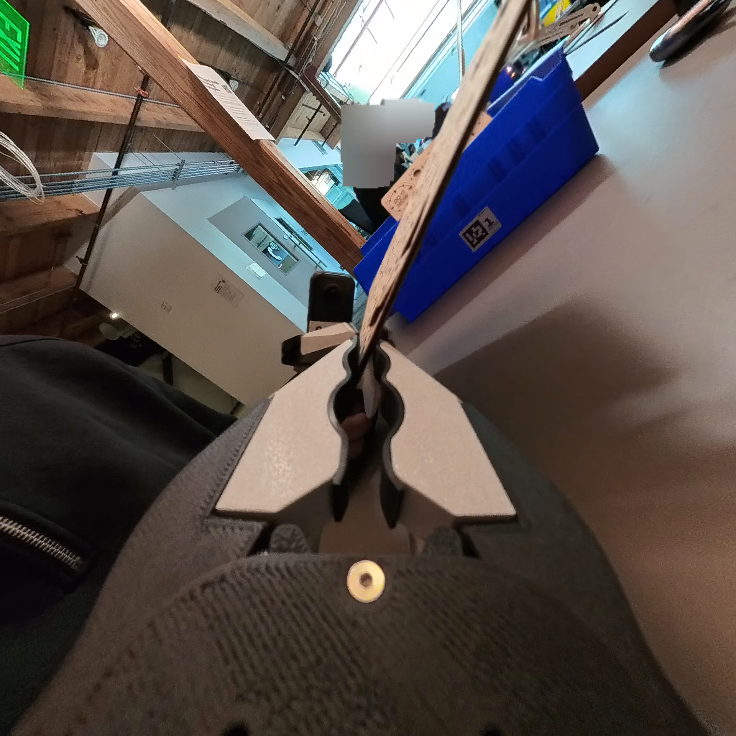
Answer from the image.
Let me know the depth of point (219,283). 413.1 centimeters
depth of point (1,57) 181.4 centimeters
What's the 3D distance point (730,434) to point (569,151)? 33.7 centimeters
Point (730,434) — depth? 10.3 centimeters
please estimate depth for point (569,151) 31.8 centimeters
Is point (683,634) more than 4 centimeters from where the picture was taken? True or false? true
